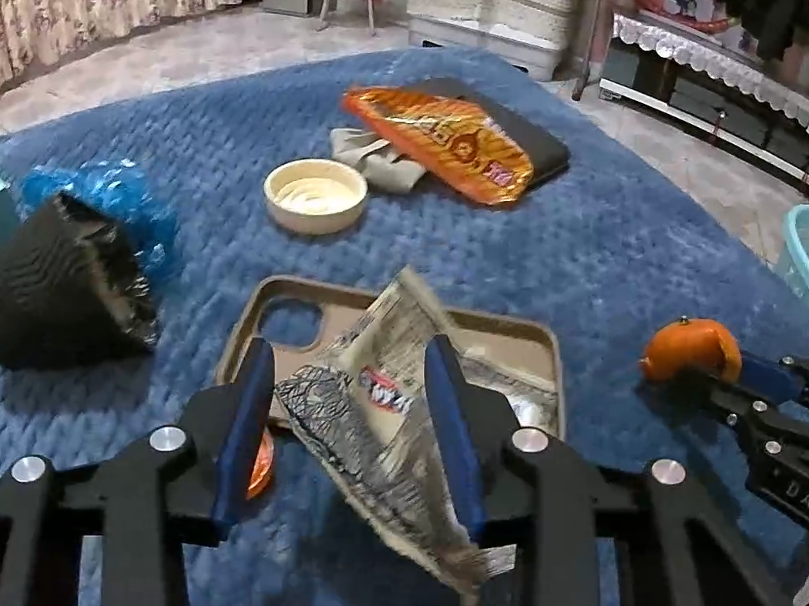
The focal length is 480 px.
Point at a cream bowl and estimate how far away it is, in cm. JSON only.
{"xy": [312, 197], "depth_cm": 29.7}
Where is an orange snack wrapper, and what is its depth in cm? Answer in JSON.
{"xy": [449, 138], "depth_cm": 31.2}
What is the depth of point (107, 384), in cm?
19.3
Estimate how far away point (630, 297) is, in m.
0.244
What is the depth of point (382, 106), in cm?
33.4
